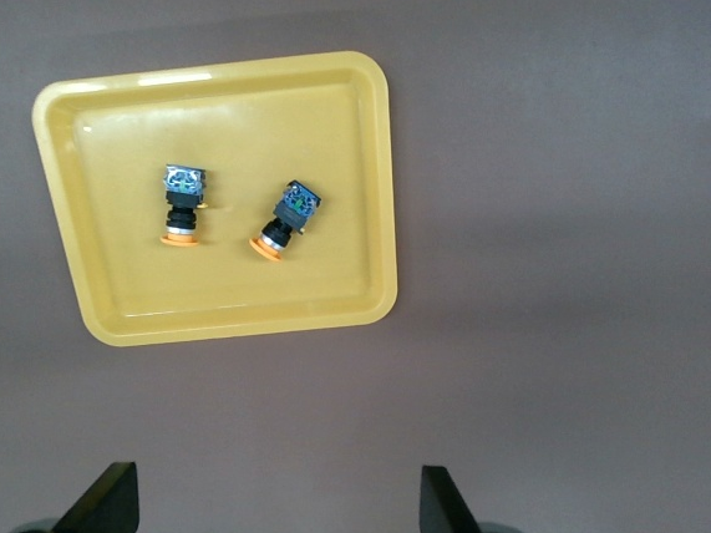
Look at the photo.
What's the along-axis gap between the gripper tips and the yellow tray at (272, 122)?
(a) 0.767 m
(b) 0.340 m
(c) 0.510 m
(b)
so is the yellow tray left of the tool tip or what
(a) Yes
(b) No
(a)
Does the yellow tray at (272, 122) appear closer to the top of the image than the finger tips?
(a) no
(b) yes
(b)
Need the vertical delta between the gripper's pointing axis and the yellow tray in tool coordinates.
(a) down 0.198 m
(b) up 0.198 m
(b)
